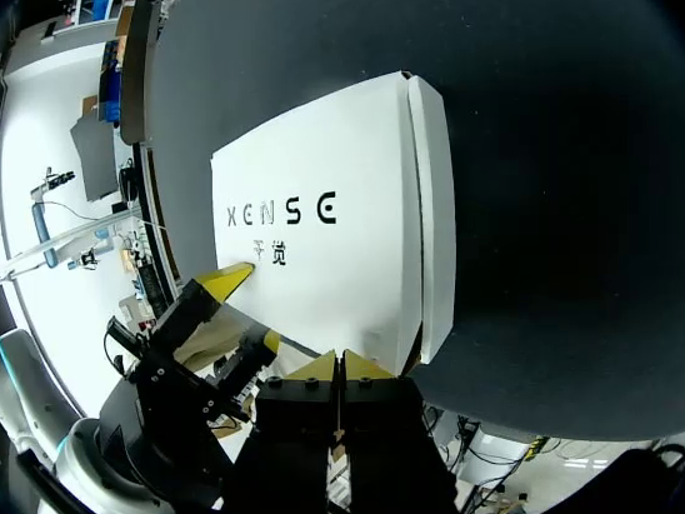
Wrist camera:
Seen from the camera, the spot at pixel x=304, y=193 lies at a depth of 13.5 cm.
Seen from the camera, the spot at pixel x=374, y=54 lies at a depth of 12.6 cm.
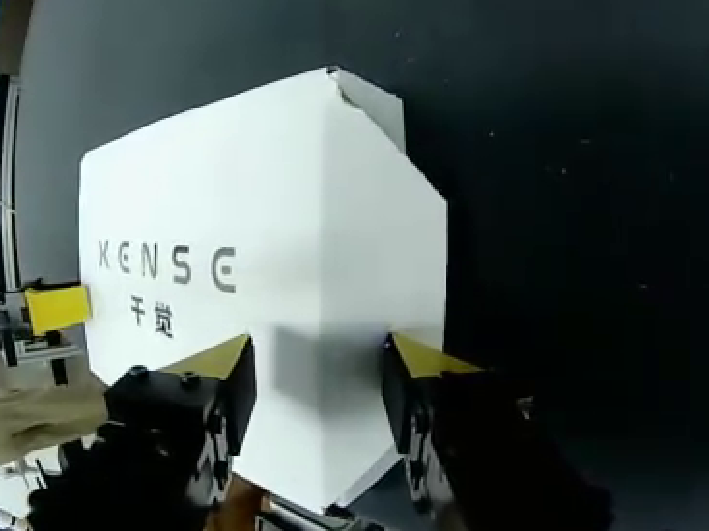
Seen from the camera, the spot at pixel x=522, y=429 lies at a depth of 7.2 cm.
Seen from the camera, the spot at pixel x=292, y=238 lies at a depth of 11.0 cm.
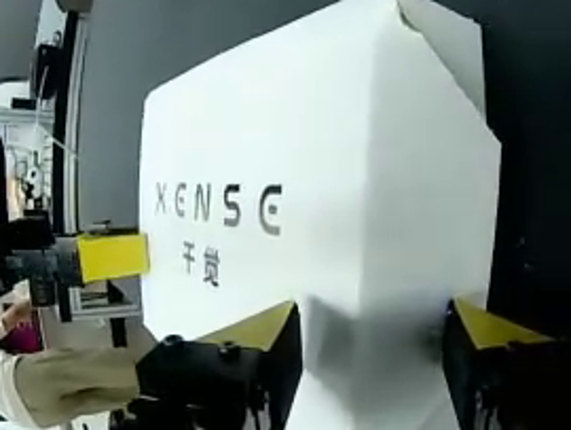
Seen from the camera, the spot at pixel x=309, y=280 lies at a depth of 11.5 cm.
Seen from the camera, the spot at pixel x=474, y=202 lies at a depth of 10.5 cm.
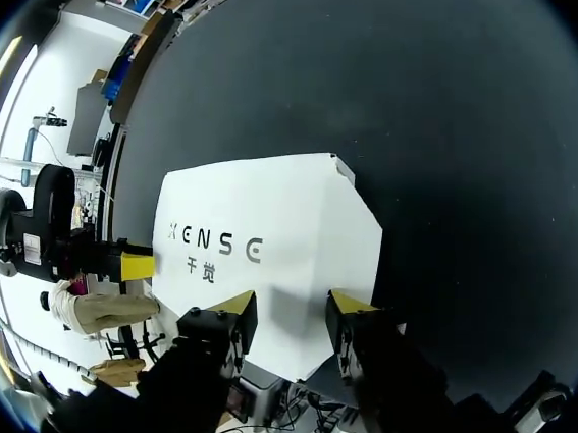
Seen from the camera, the spot at pixel x=199, y=265 lies at a depth of 15.8 cm.
Seen from the camera, the spot at pixel x=159, y=281 lies at a depth of 19.5 cm.
